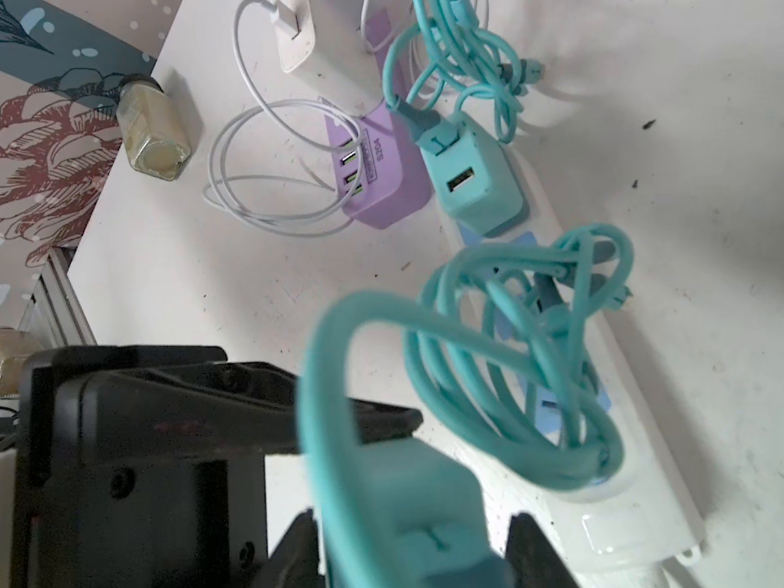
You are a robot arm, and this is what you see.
To reach the long white power strip seen at (635, 530), the hand has to go right.
The gripper's remaining advance to be level with the long white power strip seen at (635, 530) is 0.06 m.
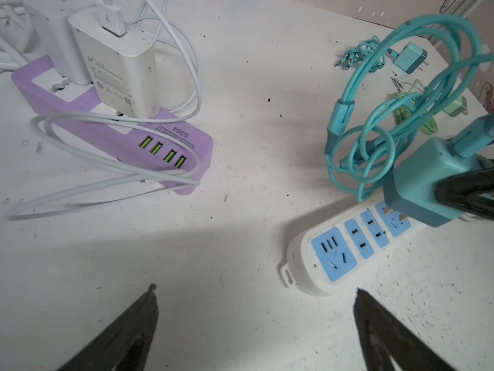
To reach the purple strip seen at (168, 144), the hand has to go left.
The gripper's remaining advance to be level with the white plug seen at (119, 64) is 0.09 m.
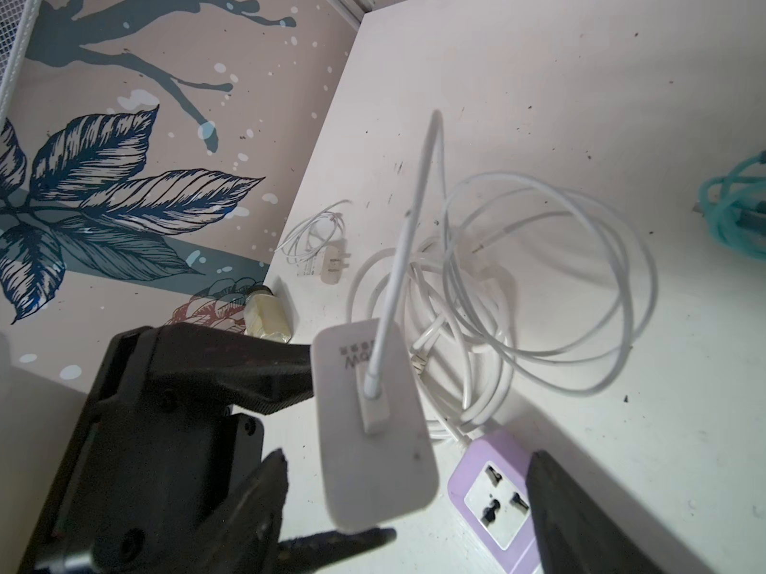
To reach the purple strip seen at (493, 498), the hand has to go right.
The gripper's remaining advance to be level with the purple strip seen at (493, 498) is 0.06 m.
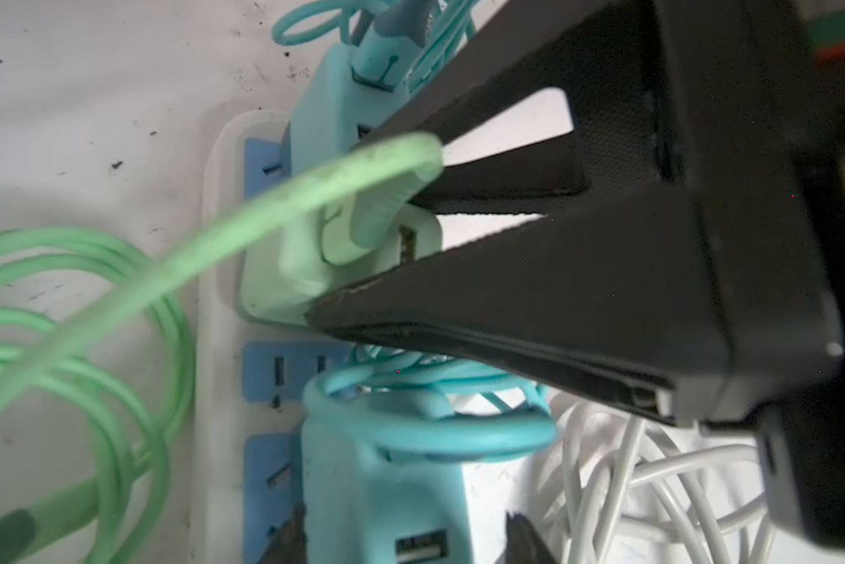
To reach the power strip seen at (221, 358), the hand has to go left.
The gripper's remaining advance to be level with the power strip seen at (221, 358) is 0.06 m.
